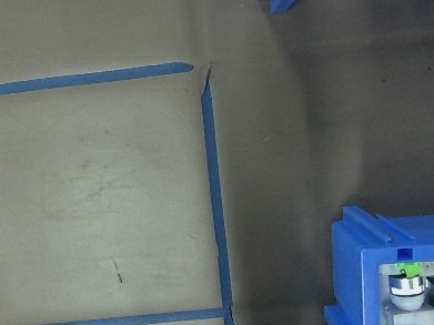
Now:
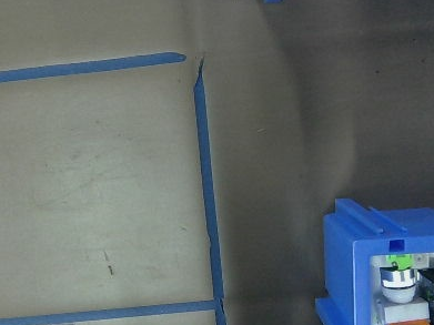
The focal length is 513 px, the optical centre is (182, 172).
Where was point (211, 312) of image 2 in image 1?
[220, 320]
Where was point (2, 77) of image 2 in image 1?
[12, 88]
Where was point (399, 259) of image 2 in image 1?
[407, 266]
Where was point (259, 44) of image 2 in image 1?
[265, 54]
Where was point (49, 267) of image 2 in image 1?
[59, 276]
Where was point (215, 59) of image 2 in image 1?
[223, 69]
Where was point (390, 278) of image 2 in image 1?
[398, 286]
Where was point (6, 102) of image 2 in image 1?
[16, 113]
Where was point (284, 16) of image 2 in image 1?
[291, 25]
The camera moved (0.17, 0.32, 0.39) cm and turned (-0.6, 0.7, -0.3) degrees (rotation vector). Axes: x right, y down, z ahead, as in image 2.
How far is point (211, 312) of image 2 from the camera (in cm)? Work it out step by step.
In image 1: (220, 320)
Lens distortion: small
With the camera's turn undone = (220, 320) rotated by (0.6, -0.7, 0.3) degrees = (213, 314)
Parallax in x = 213 - 211 = 2 px, too small to triangulate
Depth by eye ≈ 49.9 cm
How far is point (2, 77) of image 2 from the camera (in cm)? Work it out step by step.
In image 1: (12, 88)
Lens distortion: small
With the camera's turn undone = (12, 88) rotated by (0.6, -0.7, 0.3) degrees = (5, 81)
Parallax in y = 81 - 77 = 4 px, too small to triangulate
Depth by eye ≈ 47.3 cm
